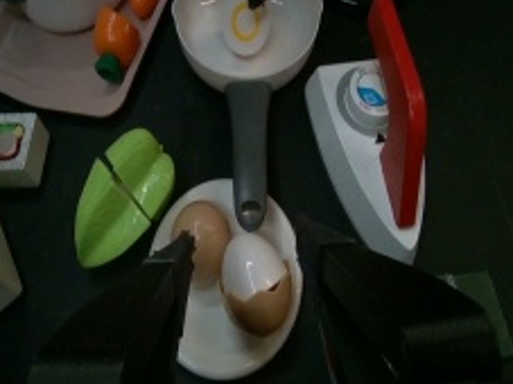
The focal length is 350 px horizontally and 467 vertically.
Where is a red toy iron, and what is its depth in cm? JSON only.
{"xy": [392, 109], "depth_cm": 21.9}
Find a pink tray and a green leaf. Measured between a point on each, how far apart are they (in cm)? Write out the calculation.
Pink tray: at (28, 57), depth ≈ 32.2 cm
Green leaf: at (125, 199), depth ≈ 22.3 cm
Offset across the image ≈ 15.4 cm
Depth offset = 32.2 - 22.3 = 9.9 cm
Distance = √(offset across the image² + depth offset²) = √(15.4² + 9.9²) = 18.3 cm
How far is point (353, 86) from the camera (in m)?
0.255
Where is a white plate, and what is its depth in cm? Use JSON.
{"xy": [202, 342], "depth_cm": 21.7}
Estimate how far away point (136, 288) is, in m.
0.099
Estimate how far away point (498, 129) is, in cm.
27.8
